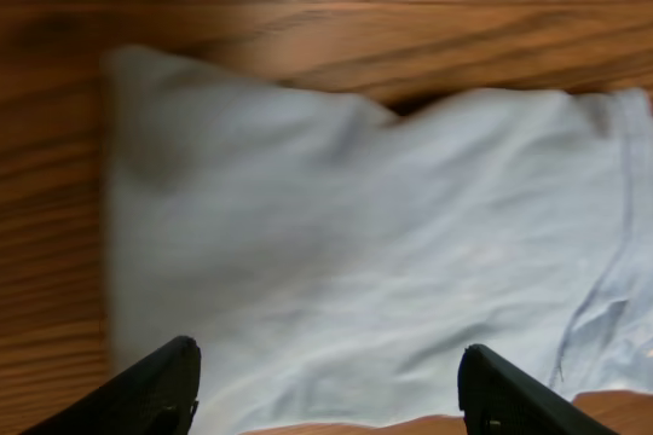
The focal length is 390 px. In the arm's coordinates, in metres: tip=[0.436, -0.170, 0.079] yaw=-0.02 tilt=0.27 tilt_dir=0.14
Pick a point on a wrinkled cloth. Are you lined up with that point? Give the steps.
Wrinkled cloth: pixel (346, 239)
Spot straight below the gripper: (287, 241)
Gap right in the picture ≈ 0.023 m
Gap up in the picture ≈ -0.001 m
Picture right, in the arm's axes = (cos(yaw), sin(yaw)) = (cos(-0.02), sin(-0.02)) = (1.000, -0.020)
Picture up, in the arm's axes = (-sin(yaw), cos(yaw)) = (0.020, 1.000)
Move = gap right × picture right + gap up × picture up = 0.023 × (1.000, -0.020) + (-0.001) × (0.020, 1.000) = (0.023, -0.001) m
New position = tip + move = (0.436, -0.170) + (0.023, -0.001) = (0.459, -0.171) m
Length of the move = √(0.023² + (-0.001)²) = 0.023 m
Lined up (within 0.02 m)? 0.023 ≥ 0.02, so no
